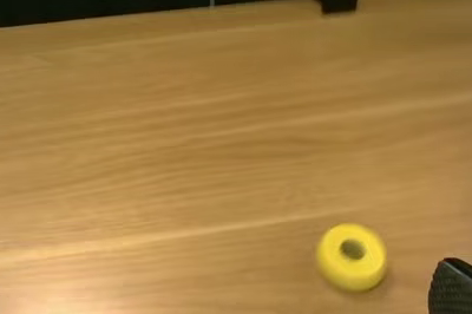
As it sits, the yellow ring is 0.02 m tall.
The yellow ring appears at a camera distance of 0.33 m.
